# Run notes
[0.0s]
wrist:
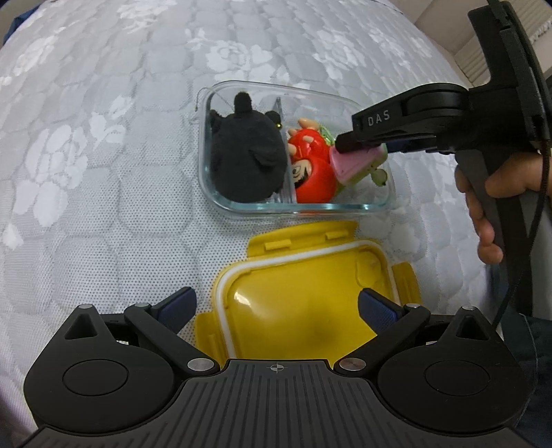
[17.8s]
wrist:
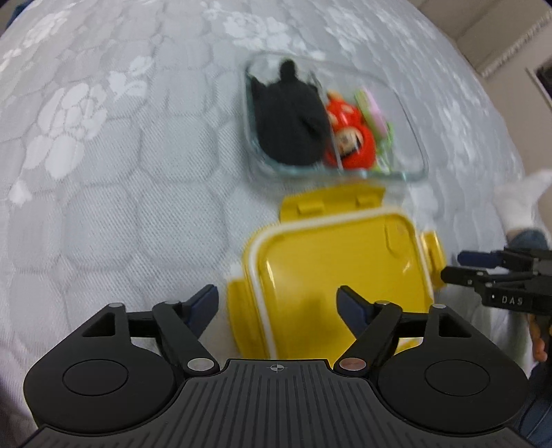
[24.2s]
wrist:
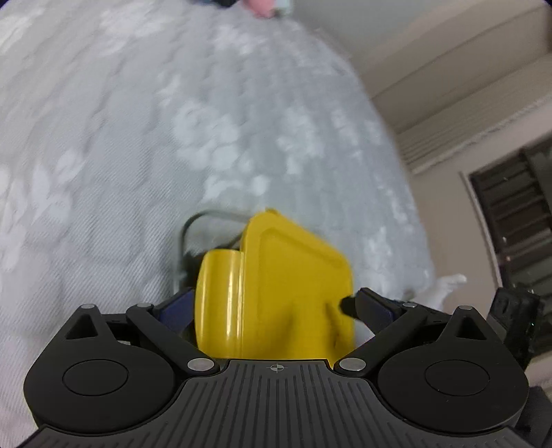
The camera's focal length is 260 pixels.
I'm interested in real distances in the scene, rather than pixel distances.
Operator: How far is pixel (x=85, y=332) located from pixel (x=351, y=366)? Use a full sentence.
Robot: A straight line from pixel (x=85, y=332) to pixel (x=351, y=366) would be 9.3 centimetres long.
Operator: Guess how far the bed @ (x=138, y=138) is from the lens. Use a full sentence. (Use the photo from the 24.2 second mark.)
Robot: Looking through the camera, the bed @ (x=138, y=138) is about 24.1 centimetres away.
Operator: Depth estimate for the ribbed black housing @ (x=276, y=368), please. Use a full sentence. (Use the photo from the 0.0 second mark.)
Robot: Seen from the camera, the ribbed black housing @ (x=276, y=368) lies at a depth of 6.1 centimetres.
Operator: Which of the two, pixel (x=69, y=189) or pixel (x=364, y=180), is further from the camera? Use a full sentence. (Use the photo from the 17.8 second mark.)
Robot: Out of pixel (x=69, y=189) and pixel (x=364, y=180), the one further from the camera is pixel (x=364, y=180).
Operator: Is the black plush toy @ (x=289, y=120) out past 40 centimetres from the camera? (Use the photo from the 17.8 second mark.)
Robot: no
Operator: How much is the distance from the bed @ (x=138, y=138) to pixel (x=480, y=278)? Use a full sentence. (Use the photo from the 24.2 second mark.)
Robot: Measured in 3D, the distance from the bed @ (x=138, y=138) to pixel (x=480, y=278) is 186.2 centimetres.
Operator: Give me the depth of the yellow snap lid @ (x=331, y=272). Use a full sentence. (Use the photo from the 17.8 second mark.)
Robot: From where the picture was taken, the yellow snap lid @ (x=331, y=272) is about 21.4 centimetres away.
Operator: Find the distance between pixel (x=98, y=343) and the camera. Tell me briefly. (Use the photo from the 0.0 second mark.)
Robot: In camera coordinates, pixel (x=98, y=343) has a depth of 6.0 centimetres.
